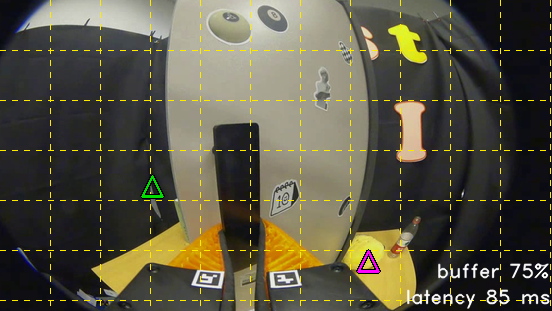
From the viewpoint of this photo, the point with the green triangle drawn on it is 90.9 centimetres away.
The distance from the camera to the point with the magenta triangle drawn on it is 40.9 centimetres.
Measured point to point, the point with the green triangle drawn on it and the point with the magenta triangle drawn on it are 114.7 centimetres apart.
